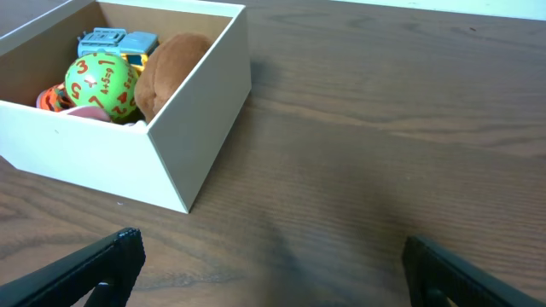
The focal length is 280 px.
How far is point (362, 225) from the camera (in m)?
0.233
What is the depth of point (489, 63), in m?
0.391
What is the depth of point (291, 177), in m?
0.266
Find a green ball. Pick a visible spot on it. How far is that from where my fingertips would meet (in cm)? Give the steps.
Where the fingertips would meet: pixel (269, 254), depth: about 9.5 cm
Green ball: pixel (101, 77), depth: about 25.5 cm
Ahead = object depth - fingertip depth = 25.5 - 9.5 = 16.0 cm
Right of the fingertips: about -15.7 cm
Down from the fingertips: about -10.5 cm
Total distance = sqrt(ahead^2 + right^2 + down^2) = sqrt(16.0^2 + (-15.7)^2 + (-10.5)^2) = 24.8 cm
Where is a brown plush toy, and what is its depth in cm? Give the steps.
Location: (173, 60)
Opposite edges: (137, 105), (193, 34)
Size in the image = sqrt((193 - 137)^2 + (105 - 34)^2) = 90 px
Real size: about 8.6 cm
Distance from the camera = focal length * real size / size in the image = 280 * 8.6 / 90 = 26.8 cm
